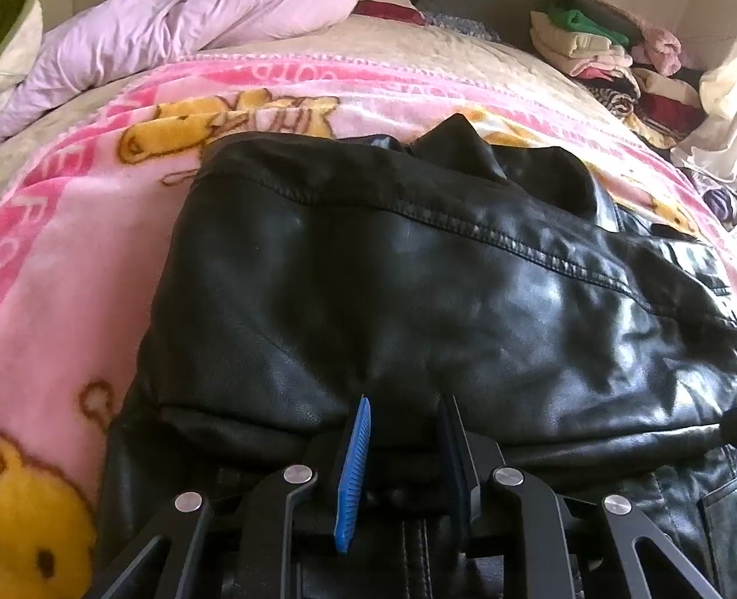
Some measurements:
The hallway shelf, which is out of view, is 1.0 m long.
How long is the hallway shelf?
1.0 m
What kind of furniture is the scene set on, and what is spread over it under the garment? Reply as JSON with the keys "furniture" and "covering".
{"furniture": "bed", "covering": "pink blanket with yellow cartoon animals"}
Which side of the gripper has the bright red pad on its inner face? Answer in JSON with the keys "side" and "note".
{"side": "left", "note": "The pad is blue, not red."}
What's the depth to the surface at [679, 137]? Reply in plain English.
Measured from the camera, the surface at [679, 137] is 111.1 cm away.
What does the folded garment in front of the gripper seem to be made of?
Leather or imitation leather
